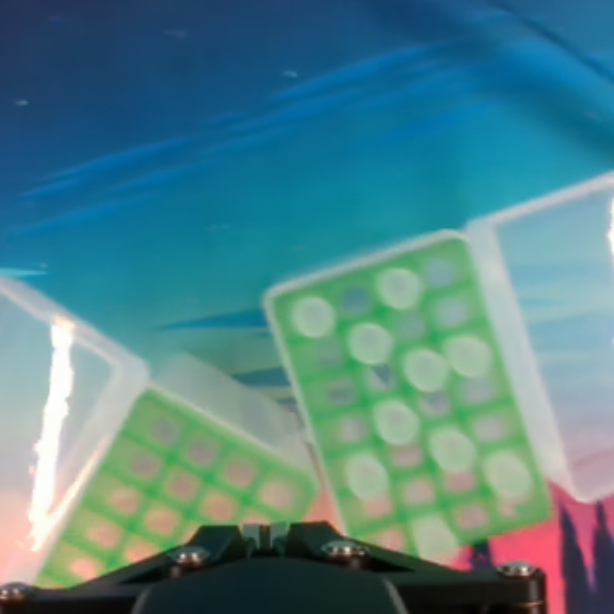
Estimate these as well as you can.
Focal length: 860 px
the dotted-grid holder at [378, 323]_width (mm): 81
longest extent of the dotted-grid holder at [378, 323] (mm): 123
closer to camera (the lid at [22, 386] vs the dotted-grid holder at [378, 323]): dotted-grid holder
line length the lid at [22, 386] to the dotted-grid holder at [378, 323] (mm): 235
